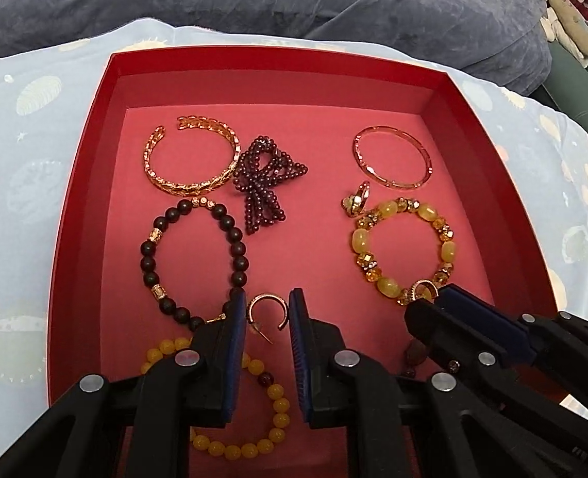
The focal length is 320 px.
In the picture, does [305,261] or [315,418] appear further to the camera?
[305,261]

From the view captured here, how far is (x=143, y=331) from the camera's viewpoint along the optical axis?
0.134m

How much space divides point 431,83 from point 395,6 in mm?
570

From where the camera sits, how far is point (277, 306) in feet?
0.508

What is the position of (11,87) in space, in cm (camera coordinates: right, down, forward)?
(-25.2, -13.2, 17.3)

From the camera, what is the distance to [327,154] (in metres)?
0.200

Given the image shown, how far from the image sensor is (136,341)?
0.131 meters

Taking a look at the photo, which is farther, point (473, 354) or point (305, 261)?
point (305, 261)

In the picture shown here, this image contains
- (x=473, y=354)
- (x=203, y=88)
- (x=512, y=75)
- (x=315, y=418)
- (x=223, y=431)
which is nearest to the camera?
(x=315, y=418)

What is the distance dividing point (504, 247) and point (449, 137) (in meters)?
0.093

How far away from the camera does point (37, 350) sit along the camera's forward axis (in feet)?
0.376

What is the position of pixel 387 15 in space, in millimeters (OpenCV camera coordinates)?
(234, -512, 585)

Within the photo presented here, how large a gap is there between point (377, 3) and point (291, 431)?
77.9 cm

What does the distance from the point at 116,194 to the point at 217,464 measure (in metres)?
0.151

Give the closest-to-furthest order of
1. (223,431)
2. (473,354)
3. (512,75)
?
(473,354)
(223,431)
(512,75)

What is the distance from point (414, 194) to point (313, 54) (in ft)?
0.370

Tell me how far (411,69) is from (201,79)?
14.9cm

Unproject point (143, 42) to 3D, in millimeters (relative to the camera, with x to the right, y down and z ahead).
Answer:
(-129, -171, 215)

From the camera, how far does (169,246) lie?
154mm

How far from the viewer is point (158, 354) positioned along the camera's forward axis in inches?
5.00

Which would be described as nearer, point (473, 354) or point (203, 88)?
point (473, 354)

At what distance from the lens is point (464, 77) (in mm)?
304

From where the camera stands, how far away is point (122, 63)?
0.151 metres
